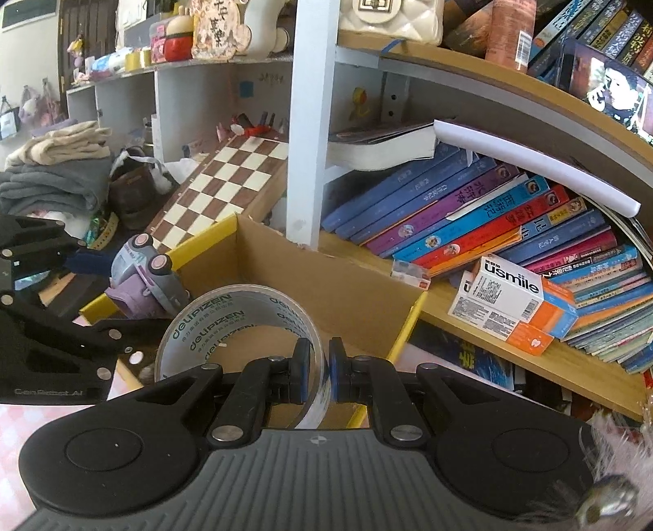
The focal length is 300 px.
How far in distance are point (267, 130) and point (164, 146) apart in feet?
0.933

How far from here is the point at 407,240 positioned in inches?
15.61

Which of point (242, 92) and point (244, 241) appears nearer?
point (244, 241)

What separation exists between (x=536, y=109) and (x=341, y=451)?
0.393 metres

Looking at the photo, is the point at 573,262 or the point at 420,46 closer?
the point at 420,46

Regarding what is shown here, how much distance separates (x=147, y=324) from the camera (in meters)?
0.148

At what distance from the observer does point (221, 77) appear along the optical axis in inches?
23.28

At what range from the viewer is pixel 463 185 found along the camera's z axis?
1.063ft

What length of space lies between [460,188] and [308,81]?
0.698 ft

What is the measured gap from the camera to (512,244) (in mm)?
317

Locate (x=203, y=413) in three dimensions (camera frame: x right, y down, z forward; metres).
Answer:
(-0.029, 0.036, 0.069)

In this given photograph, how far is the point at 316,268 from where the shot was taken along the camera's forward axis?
0.323 meters

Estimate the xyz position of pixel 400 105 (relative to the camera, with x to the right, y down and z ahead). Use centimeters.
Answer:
(15.0, -29.9, 47.5)

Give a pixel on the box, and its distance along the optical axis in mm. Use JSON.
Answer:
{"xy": [326, 281], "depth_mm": 324}

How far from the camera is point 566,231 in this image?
0.269 metres

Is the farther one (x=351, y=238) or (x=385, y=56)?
(x=351, y=238)

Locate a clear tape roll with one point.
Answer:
[229, 322]

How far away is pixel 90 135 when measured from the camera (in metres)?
0.356

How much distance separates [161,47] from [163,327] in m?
0.587

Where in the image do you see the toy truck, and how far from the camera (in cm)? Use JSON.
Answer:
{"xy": [143, 278], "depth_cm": 15.5}
